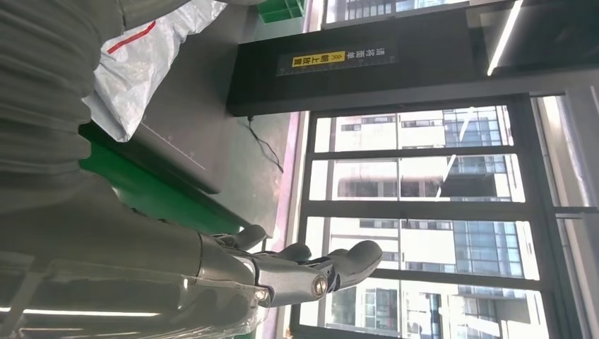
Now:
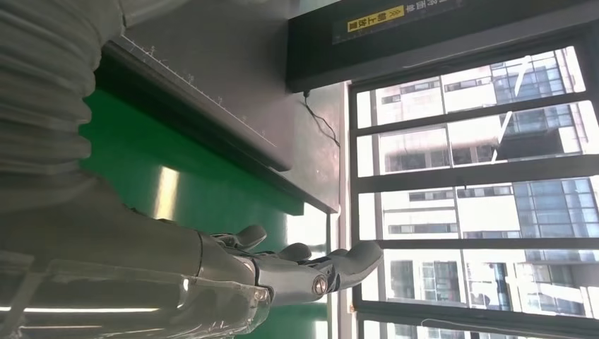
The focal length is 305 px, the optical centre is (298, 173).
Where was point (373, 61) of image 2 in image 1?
[311, 99]
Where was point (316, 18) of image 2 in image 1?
[266, 48]
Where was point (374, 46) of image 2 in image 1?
[314, 84]
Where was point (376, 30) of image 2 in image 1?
[318, 69]
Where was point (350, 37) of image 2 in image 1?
[293, 72]
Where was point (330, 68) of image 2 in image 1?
[271, 99]
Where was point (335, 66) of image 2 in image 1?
[276, 97]
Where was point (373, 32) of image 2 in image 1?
[315, 71]
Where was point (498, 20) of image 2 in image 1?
[422, 80]
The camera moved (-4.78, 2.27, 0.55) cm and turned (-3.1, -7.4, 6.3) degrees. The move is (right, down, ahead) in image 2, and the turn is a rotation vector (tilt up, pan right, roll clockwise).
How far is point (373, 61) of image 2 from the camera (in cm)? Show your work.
In image 1: (311, 99)
Lens distortion: small
With the camera's turn undone = (311, 99) rotated by (3.1, 7.4, -6.3) degrees = (342, 77)
Shift in x = 342 − 373 = -31 px
Pixels from centre = 342 − 298 = 44 px
Depth = (focal length × move right − pixels from centre × move ahead) / shift = (305 × (-4.78) − 44 × 0.55) / (-31) = (-1457.9 − 24.2) / (-31) = -1482.1 / (-31) = 47.8 cm
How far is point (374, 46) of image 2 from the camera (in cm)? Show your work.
In image 1: (314, 84)
Lens distortion: small
With the camera's turn undone = (314, 84) rotated by (3.1, 7.4, -6.3) degrees = (343, 61)
Shift in x = 343 − 374 = -31 px
Pixels from centre = 343 − 298 = 45 px
Depth = (focal length × move right − pixels from centre × move ahead) / shift = (305 × (-4.78) − 45 × 0.55) / (-31) = (-1457.9 − 24.75) / (-31) = -1482.65 / (-31) = 47.8 cm
